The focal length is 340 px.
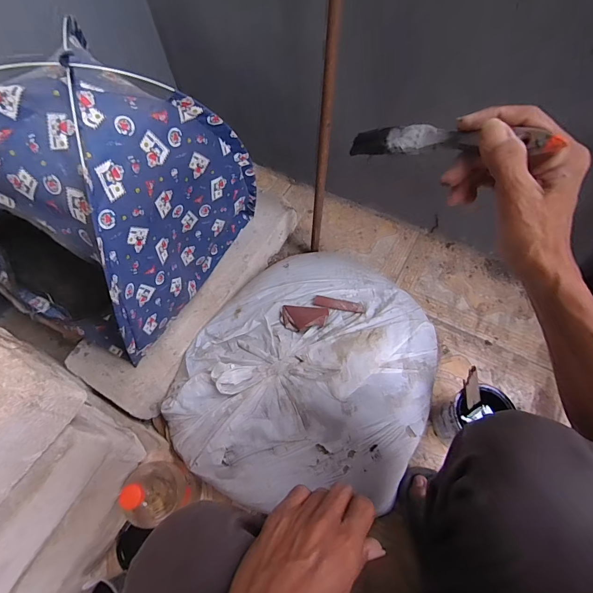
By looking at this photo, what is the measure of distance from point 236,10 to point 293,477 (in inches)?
37.15

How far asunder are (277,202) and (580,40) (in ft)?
1.976

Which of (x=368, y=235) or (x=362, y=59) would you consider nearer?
(x=362, y=59)

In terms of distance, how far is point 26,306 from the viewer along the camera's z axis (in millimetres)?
593

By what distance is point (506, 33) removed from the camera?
0.524 m

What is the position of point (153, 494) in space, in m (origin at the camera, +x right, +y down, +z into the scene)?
(-0.254, 0.351, 0.596)

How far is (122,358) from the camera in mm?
652

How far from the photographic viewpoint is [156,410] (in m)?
0.684

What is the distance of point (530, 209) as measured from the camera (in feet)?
0.806

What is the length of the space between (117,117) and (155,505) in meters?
0.615

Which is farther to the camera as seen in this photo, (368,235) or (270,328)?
(368,235)

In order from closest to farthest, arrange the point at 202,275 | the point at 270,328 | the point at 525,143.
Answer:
1. the point at 525,143
2. the point at 270,328
3. the point at 202,275

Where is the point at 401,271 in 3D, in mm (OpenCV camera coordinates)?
(266, -63, 852)

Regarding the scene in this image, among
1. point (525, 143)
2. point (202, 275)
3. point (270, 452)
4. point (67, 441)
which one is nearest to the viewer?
point (525, 143)

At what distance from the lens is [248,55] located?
78.5 centimetres

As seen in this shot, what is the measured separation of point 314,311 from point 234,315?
6.49 inches

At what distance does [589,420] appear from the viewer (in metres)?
0.307

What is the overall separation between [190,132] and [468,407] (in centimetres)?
63.4

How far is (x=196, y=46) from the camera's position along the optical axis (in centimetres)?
83.3

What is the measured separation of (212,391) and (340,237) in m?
0.516

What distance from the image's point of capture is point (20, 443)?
37.1 centimetres

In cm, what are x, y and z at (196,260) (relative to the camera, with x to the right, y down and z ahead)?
(-20.1, -7.2, 67.1)

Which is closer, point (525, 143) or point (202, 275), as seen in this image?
point (525, 143)
